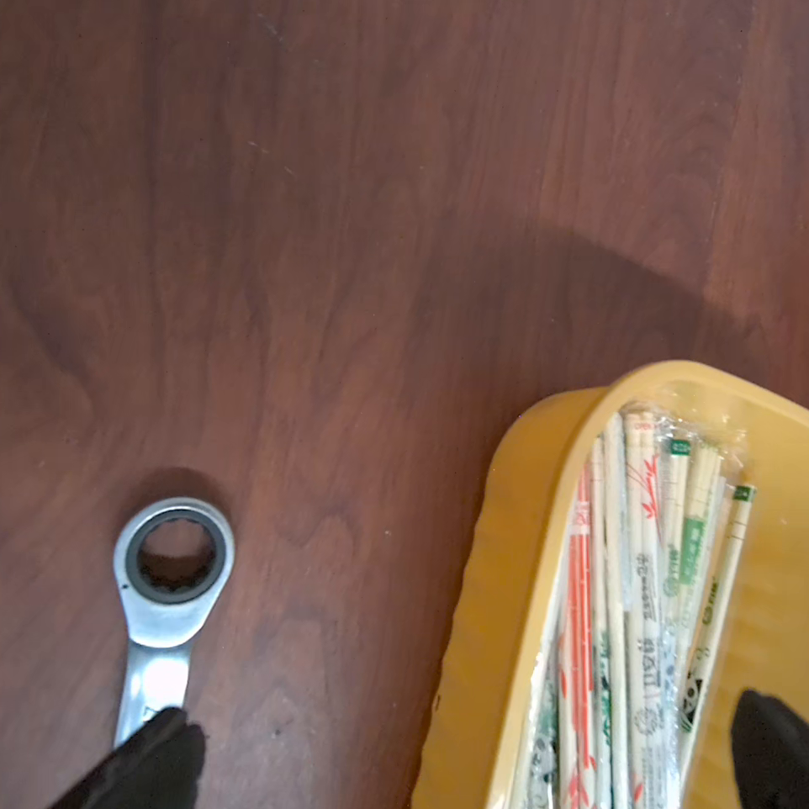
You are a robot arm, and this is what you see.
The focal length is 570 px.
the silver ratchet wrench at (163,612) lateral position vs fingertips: left by 8.9 centimetres
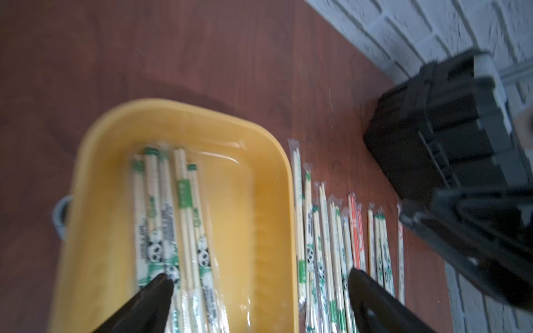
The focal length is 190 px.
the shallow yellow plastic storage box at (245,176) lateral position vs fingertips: left by 2.3 centimetres
